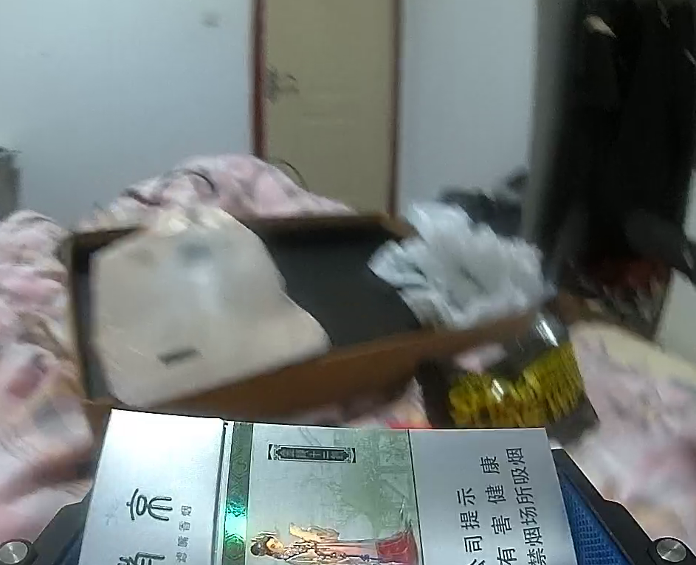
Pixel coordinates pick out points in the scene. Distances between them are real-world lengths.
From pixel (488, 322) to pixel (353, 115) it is 2.4 m.
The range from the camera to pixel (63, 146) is 1.7 m.
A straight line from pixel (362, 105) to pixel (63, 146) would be 1.6 m long.
